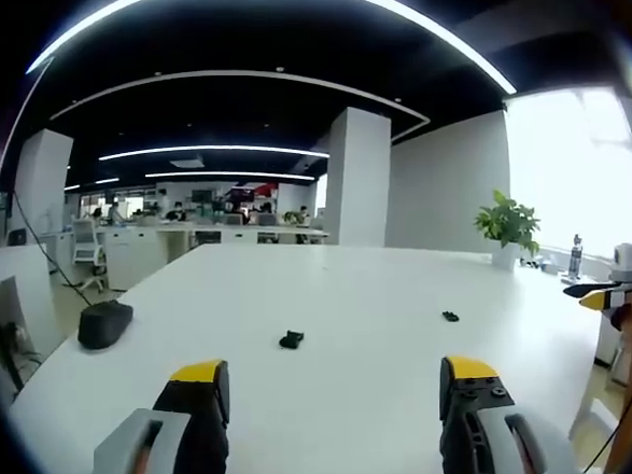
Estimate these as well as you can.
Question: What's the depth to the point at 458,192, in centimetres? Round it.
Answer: 247 centimetres, roughly.

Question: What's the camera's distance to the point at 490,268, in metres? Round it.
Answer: Its depth is about 0.73 metres.

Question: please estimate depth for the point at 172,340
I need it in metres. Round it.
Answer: It's 0.19 metres away.

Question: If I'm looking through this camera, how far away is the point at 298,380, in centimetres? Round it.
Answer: Maybe 16 centimetres.

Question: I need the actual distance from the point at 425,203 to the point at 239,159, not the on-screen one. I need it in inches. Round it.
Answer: About 165 inches.

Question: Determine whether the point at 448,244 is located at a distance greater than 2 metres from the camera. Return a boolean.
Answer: True

